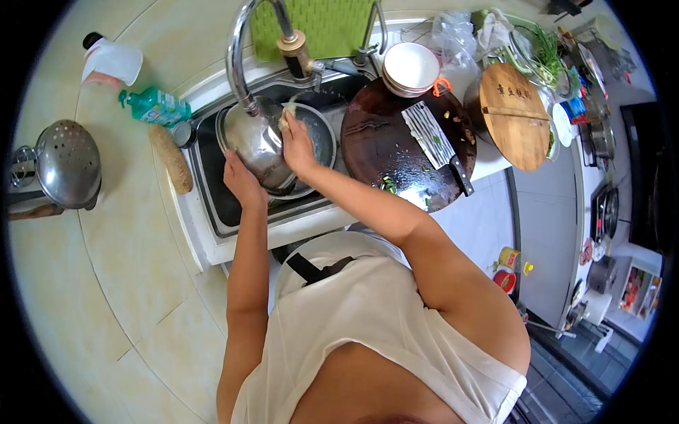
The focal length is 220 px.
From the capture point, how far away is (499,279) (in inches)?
53.31

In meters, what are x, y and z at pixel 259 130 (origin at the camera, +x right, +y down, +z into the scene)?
(-0.158, -0.137, 0.389)

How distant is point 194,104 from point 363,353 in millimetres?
767

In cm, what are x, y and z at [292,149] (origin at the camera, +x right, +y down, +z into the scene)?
(-8.7, -9.4, 38.7)

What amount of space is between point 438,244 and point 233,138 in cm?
43.7

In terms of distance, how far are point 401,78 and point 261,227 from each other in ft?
1.413

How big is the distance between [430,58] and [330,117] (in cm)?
42.0

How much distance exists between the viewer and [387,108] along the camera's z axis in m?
0.516

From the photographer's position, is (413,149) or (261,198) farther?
(413,149)

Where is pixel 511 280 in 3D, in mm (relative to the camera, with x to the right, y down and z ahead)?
(1424, 670, 1299)

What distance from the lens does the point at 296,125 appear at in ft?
1.360

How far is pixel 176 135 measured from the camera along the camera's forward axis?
1.625 ft

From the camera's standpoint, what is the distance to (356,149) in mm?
531

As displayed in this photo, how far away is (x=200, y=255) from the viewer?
0.564 m

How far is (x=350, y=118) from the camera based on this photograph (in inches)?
20.54

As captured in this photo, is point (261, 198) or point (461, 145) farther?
point (461, 145)

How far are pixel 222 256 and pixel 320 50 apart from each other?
667 millimetres

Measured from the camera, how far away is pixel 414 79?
1.335 ft

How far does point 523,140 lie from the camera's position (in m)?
0.403

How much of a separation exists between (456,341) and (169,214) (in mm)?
687
